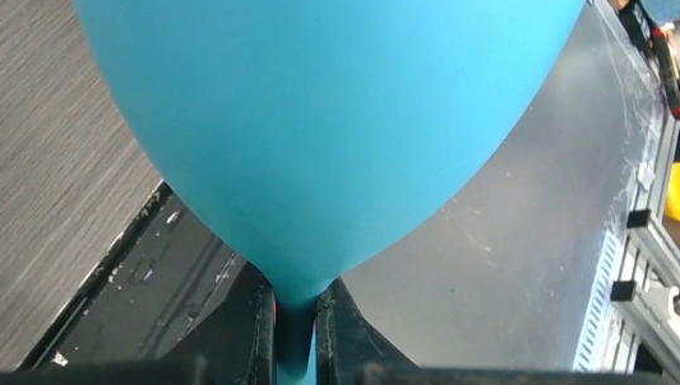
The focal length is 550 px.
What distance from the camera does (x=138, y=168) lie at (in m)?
0.345

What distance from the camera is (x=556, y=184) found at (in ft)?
2.137

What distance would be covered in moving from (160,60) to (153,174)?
0.982 feet

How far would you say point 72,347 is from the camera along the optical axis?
0.301 meters

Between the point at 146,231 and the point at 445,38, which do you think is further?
the point at 146,231

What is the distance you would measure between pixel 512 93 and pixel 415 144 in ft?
0.049

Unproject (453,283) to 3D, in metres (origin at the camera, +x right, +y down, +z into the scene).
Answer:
(0.103, 0.084, 0.509)

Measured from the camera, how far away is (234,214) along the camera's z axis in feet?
0.267

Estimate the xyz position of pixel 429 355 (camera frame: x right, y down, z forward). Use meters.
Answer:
(0.076, 0.140, 0.474)

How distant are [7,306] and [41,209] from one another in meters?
0.056

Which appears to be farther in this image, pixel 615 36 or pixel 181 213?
pixel 615 36

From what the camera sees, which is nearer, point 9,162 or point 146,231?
point 9,162

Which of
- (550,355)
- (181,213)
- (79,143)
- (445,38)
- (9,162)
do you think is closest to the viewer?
(445,38)

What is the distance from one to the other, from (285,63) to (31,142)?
29.7 cm

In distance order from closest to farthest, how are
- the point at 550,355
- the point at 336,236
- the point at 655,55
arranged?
1. the point at 336,236
2. the point at 550,355
3. the point at 655,55

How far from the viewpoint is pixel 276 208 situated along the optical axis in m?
0.079

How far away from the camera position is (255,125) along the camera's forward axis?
0.070 metres

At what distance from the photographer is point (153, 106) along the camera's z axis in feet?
0.239

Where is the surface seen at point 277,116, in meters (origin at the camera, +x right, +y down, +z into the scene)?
(-0.008, -0.009, 0.068)

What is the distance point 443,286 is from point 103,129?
316 millimetres

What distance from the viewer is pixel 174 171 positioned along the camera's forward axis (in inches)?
3.15

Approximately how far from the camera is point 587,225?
680 mm

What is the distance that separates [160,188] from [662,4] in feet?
2.628
